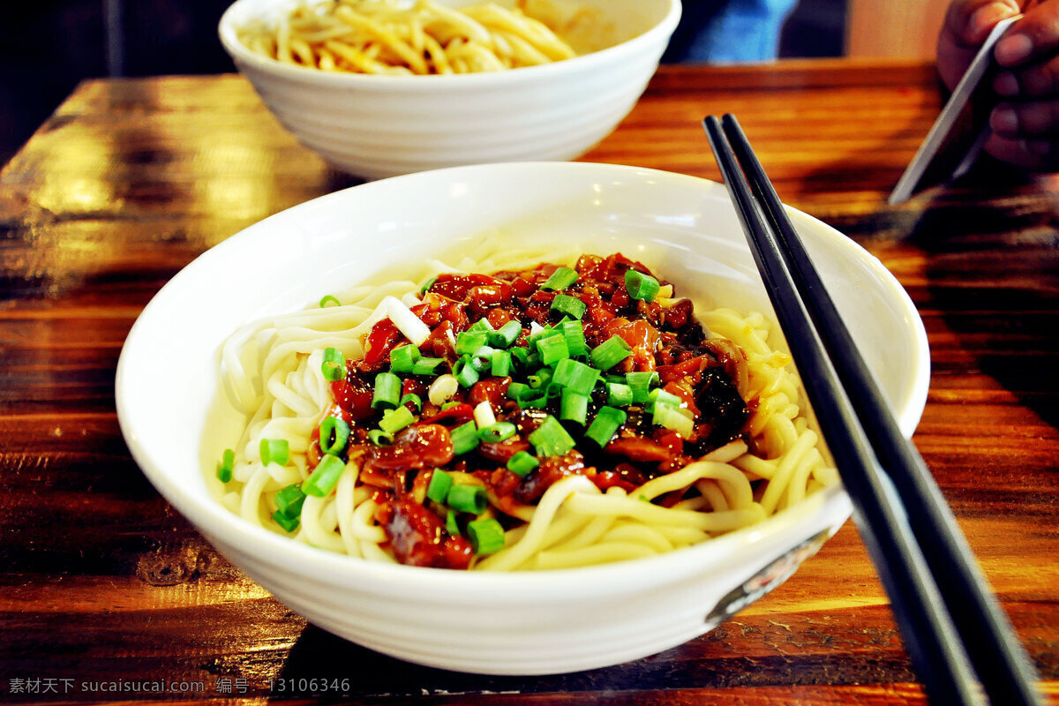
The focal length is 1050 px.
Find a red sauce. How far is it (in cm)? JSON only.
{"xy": [488, 461], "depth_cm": 29.1}
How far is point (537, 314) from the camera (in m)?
0.345
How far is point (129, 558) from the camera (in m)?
0.309
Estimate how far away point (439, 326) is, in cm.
33.4
